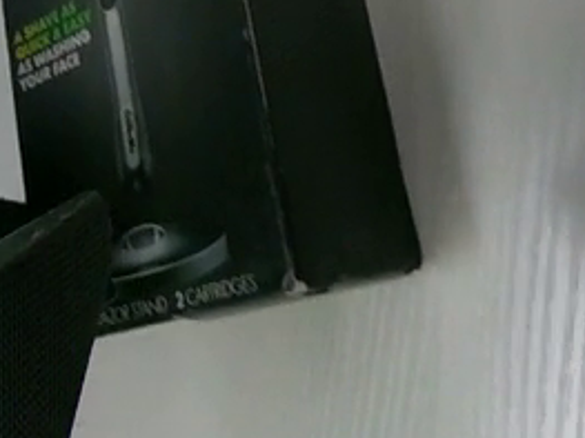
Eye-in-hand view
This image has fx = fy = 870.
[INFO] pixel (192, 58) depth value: 218 mm
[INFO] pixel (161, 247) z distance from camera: 227 mm
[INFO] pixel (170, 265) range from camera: 225 mm
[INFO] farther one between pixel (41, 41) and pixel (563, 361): pixel (41, 41)
